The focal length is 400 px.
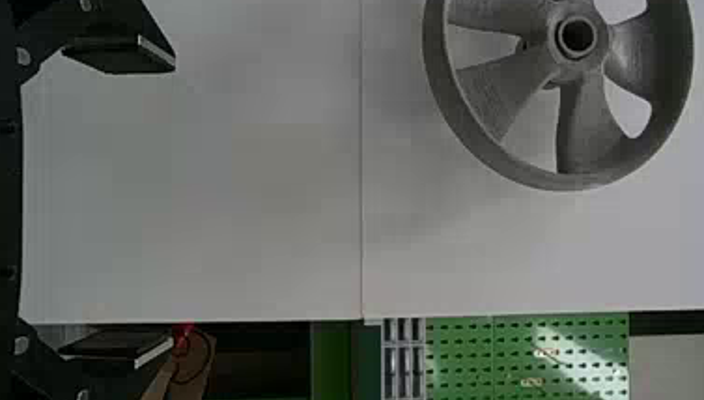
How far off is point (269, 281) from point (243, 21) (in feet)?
1.000

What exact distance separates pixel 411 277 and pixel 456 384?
3.485ft

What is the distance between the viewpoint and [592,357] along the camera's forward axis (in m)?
1.371

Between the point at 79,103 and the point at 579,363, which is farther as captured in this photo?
the point at 579,363

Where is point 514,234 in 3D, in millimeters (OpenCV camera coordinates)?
(196, 42, 480)

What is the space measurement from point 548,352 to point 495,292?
1.100m

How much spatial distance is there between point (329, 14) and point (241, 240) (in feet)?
0.936

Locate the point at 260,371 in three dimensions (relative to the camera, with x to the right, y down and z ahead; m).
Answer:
(-0.303, 0.567, 1.335)

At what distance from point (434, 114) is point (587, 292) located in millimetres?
286

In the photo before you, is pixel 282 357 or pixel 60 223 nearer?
pixel 60 223

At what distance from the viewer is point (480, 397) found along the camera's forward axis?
1348mm

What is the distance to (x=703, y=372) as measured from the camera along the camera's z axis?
1.495 m

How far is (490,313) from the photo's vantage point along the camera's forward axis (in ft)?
1.563

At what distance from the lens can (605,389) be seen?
137.2 cm

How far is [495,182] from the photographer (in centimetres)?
48.1

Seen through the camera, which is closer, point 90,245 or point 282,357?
point 90,245

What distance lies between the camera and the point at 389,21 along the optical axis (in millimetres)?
481

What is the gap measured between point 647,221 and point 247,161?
49.2 cm

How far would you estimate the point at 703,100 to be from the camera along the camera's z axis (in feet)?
1.622

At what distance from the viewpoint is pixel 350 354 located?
0.595 meters

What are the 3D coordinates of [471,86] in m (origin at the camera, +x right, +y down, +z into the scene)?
(0.115, -0.108, 0.384)
